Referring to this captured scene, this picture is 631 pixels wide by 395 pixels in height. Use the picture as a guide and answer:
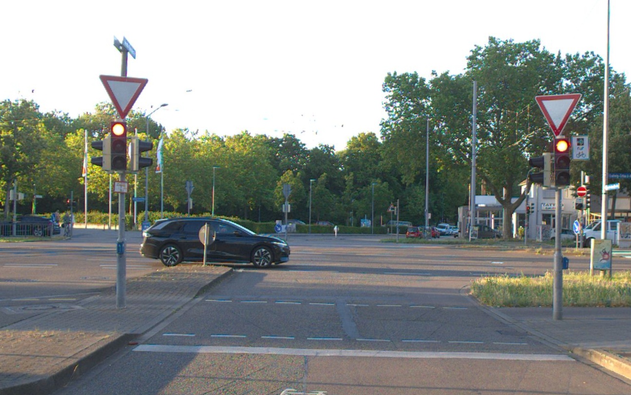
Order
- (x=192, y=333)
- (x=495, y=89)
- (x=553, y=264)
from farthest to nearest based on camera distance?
(x=495, y=89)
(x=553, y=264)
(x=192, y=333)

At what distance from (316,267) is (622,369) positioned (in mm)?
17811

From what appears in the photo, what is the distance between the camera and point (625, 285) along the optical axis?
19.0m

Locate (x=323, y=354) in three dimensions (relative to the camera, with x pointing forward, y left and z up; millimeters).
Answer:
(9781, -105, -1870)

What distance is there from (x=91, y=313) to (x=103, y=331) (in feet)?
10.2

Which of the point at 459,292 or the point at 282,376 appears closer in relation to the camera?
the point at 282,376

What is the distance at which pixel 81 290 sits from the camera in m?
18.1

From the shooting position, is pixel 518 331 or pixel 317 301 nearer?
pixel 518 331

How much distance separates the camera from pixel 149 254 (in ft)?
84.4

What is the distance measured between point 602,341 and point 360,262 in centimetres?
1814

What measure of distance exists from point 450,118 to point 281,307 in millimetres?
51147

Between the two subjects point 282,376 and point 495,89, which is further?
point 495,89

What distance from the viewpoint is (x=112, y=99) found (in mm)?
14050

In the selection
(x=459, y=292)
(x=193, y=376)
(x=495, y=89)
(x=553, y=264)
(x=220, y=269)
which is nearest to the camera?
(x=193, y=376)

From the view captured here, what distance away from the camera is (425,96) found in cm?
6631

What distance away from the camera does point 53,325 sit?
38.7ft

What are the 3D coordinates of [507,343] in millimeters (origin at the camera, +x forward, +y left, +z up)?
(11156, -2762, -1991)

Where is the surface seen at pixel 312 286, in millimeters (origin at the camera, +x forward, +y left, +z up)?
(19448, 67, -2100)

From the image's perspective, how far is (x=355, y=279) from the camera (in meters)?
22.2

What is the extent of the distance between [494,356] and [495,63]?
55454 mm

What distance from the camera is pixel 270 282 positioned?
20.6 metres

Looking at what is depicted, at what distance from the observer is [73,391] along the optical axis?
739 cm

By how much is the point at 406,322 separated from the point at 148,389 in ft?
21.8
